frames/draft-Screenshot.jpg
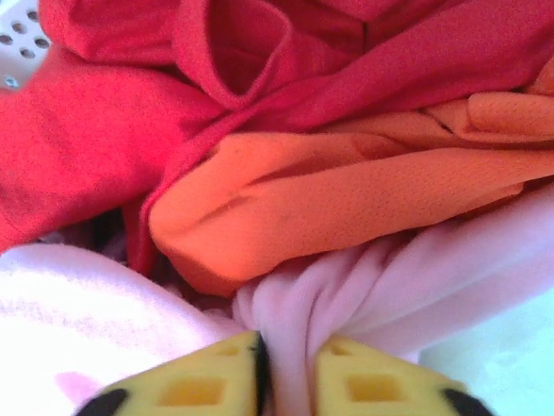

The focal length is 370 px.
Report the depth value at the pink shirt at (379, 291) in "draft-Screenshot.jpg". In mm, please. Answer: 90 mm
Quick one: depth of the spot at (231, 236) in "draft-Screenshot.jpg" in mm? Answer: 99 mm
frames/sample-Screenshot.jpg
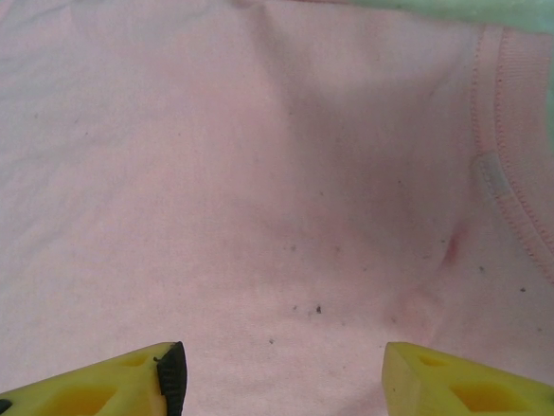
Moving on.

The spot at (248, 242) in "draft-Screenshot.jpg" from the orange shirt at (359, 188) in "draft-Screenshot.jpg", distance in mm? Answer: 32 mm
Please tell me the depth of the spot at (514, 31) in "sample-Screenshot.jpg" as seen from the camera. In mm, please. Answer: 152 mm
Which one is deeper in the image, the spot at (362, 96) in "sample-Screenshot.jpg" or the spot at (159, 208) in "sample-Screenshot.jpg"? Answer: the spot at (159, 208) in "sample-Screenshot.jpg"
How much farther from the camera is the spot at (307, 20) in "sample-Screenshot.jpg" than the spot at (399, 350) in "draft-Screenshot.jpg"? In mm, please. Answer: 93 mm
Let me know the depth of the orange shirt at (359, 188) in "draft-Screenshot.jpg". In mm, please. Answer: 94 mm
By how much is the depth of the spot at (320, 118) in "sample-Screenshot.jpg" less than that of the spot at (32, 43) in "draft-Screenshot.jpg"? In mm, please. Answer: 80 mm
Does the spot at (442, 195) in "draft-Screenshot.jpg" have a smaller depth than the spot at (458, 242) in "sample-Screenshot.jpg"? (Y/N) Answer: Y
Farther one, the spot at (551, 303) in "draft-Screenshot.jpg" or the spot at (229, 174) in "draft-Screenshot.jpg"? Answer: the spot at (551, 303) in "draft-Screenshot.jpg"
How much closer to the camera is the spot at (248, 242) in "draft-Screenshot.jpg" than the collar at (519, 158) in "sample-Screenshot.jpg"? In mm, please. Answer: 44 mm
